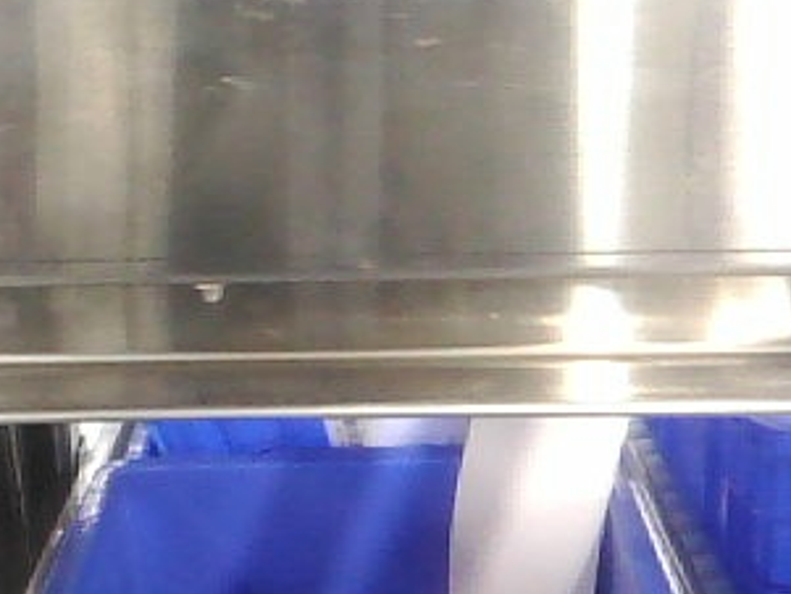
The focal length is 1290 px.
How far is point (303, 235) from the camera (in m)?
0.26
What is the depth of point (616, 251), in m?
0.26
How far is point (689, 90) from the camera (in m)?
0.26
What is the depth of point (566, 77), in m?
0.26
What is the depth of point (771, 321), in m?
0.30
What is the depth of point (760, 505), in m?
0.99
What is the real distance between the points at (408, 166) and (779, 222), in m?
0.08
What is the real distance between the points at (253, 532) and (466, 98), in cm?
67.7
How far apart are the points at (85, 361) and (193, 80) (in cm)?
8.1
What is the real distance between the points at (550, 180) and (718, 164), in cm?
3.4
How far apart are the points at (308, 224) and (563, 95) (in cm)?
5.7
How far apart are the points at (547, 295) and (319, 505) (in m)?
0.61
